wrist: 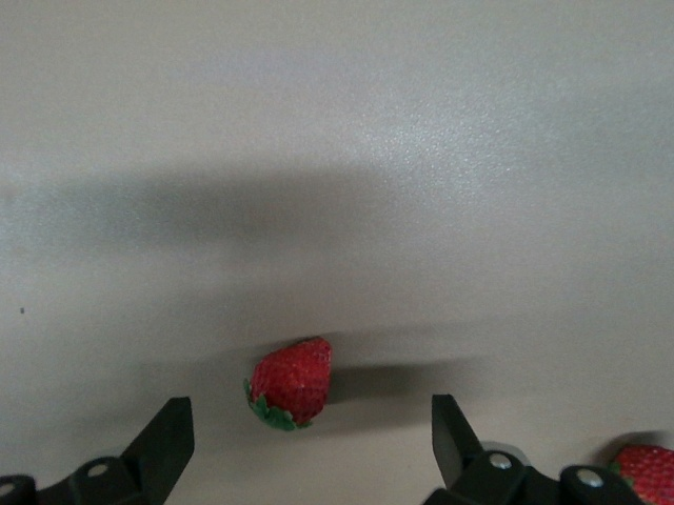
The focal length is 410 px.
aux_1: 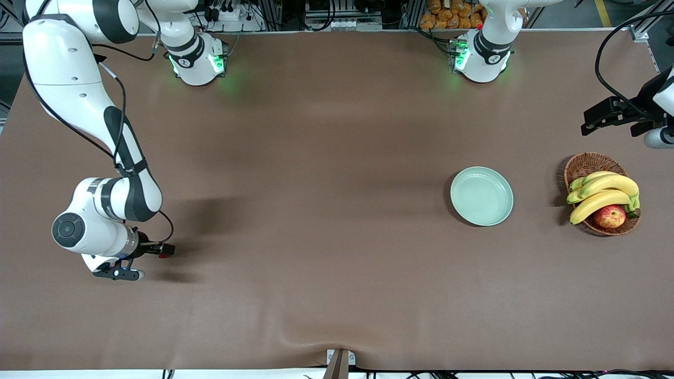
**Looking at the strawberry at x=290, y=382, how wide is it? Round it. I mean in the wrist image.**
In reality, the strawberry at x=290, y=382 is 3 cm wide.

